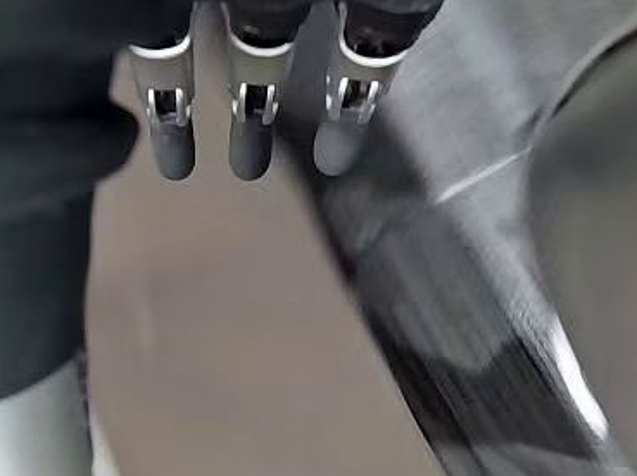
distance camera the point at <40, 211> about 6.2 centimetres
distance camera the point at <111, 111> about 6.6 centimetres
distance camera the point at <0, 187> about 5.6 centimetres
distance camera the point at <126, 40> about 6.0 centimetres
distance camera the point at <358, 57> about 12.5 centimetres
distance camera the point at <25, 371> about 8.2 centimetres
